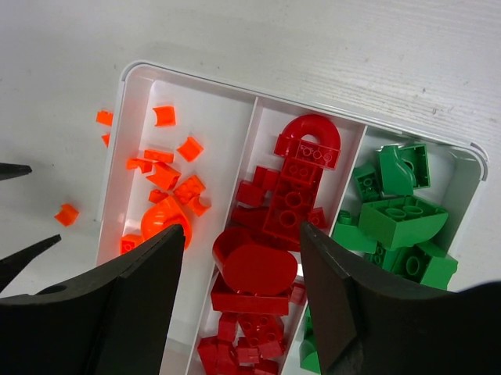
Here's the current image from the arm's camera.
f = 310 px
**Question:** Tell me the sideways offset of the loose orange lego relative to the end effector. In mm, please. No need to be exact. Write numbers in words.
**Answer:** one hundred seventy-seven millimetres left

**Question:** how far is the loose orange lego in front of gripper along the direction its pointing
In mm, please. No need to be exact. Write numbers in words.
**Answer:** ninety-seven millimetres

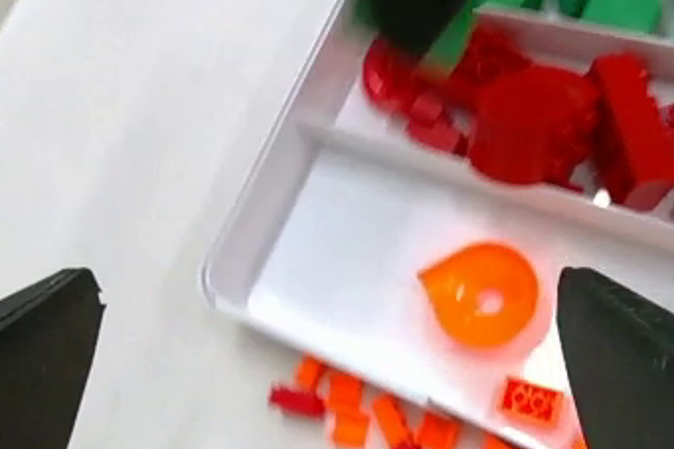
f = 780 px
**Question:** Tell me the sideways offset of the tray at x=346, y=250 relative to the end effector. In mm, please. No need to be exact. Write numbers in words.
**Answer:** four millimetres right

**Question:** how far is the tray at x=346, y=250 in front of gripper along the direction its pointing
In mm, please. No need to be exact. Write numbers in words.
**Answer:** one hundred forty-seven millimetres

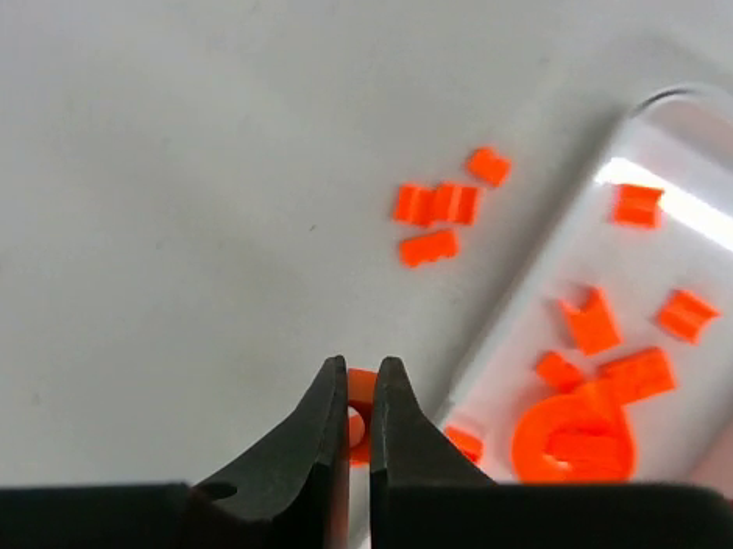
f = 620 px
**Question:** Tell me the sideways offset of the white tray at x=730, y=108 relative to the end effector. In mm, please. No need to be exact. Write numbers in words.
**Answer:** one hundred thirty-seven millimetres right

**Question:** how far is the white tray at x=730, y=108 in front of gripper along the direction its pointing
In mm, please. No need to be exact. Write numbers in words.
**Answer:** one hundred twenty-three millimetres

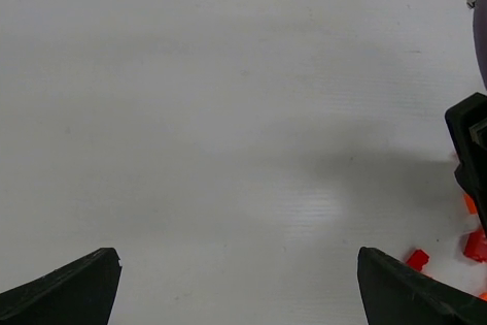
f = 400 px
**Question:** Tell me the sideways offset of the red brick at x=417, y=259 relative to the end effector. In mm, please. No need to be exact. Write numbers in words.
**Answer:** one hundred thirty-seven millimetres right

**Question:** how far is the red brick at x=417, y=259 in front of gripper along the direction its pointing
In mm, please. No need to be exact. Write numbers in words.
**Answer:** eighty-seven millimetres

